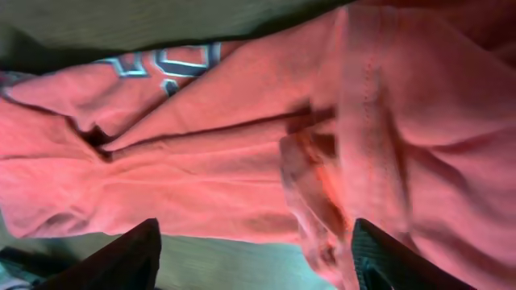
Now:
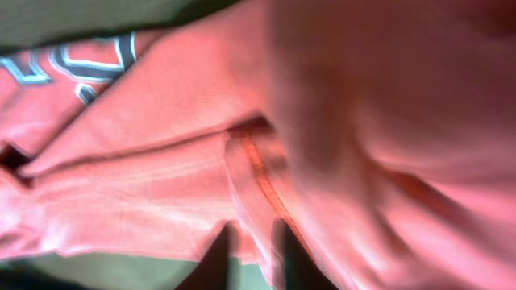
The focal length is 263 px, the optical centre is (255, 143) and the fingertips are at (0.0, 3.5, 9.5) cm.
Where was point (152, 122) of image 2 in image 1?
[225, 107]
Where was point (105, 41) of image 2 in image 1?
[195, 47]
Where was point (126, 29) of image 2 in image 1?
[211, 40]
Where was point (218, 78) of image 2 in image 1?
[282, 74]
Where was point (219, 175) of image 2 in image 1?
[271, 154]
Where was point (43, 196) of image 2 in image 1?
[114, 171]
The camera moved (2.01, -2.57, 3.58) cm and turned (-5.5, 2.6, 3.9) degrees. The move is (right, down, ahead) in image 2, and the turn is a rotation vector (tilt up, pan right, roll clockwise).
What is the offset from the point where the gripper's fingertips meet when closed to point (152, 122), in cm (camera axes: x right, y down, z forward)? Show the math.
In image 1: (225, 107)
Lens distortion: small
Without the rotation = (225, 107) rotated by (5.5, -2.6, -3.9) degrees = (209, 83)
Parallax in x = 209 - 152 = 57 px
Pixels from centre = 209 - 255 = -46 px
Depth = (focal length * move right - pixels from centre * move ahead) / parallax = (263 * 2.01 - (-46) * 3.58) / 57 = (528.63 - (-164.68)) / 57 = 693.31 / 57 = 12.2 cm
Right of the camera = (x - centre x) * depth / focal length = (152 - 255) * 12.2 / 263 = -4.8 cm
Down from the camera = (y - centre y) * depth / focal length = (122 - 143) * 12.2 / 263 = -1.0 cm
From the fingertips = (right, down, depth) - fingertips = (-4.8, -1.0, 12.2) - (0.0, 3.5, 9.5) = (-4.8, -4.5, 2.7) cm
Would the fingertips close on that exact spot? no
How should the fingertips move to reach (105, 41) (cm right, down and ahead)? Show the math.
In image 1: (195, 47)
Lens distortion: small
Without the rotation = (195, 47) rotated by (5.5, -2.6, -3.9) degrees = (172, 21)
Parallax in x = 172 - 105 = 67 px
Pixels from centre = 172 - 255 = -83 px
Depth = (focal length * move right - pixels from centre * move ahead) / parallax = (263 * 2.01 - (-83) * 3.58) / 67 = (528.63 - (-297.14)) / 67 = 825.77 / 67 = 12.3 cm
Right of the camera ~ -7.1 cm
Down from the camera ~ -4.9 cm
From the fingertips = (right, down, depth) - fingertips = (-7.1, -4.9, 12.3) - (0.0, 3.5, 9.5) = (-7.1, -8.4, 2.8) cm
Would the fingertips close on that exact spot? no
